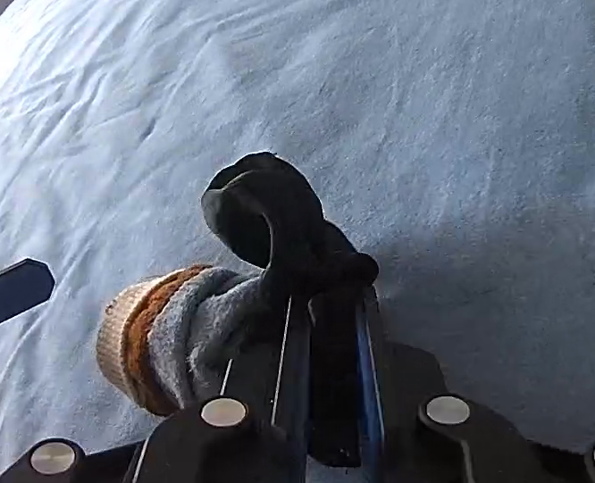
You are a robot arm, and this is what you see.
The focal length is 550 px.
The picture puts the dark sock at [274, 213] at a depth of twelve centimetres.
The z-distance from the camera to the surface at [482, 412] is eight centimetres.
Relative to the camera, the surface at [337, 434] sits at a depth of twelve centimetres.
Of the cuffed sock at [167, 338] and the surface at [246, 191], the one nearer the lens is the surface at [246, 191].
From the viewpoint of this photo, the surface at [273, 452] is eight centimetres away.
